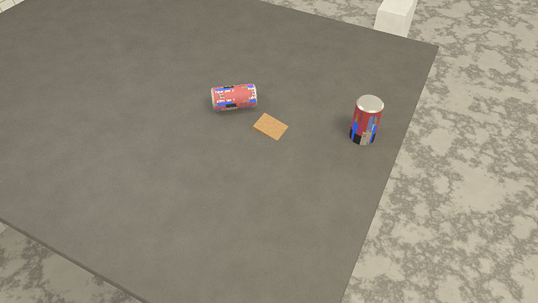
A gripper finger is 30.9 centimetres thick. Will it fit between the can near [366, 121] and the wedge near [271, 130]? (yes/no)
No.
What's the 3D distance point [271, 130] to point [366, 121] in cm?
25.0
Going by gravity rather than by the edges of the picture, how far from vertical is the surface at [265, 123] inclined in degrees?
78
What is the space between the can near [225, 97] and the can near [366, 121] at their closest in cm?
26.3
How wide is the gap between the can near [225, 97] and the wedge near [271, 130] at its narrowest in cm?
3.3
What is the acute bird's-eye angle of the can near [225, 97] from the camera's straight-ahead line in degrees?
80
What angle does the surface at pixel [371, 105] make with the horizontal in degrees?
0
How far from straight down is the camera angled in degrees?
42
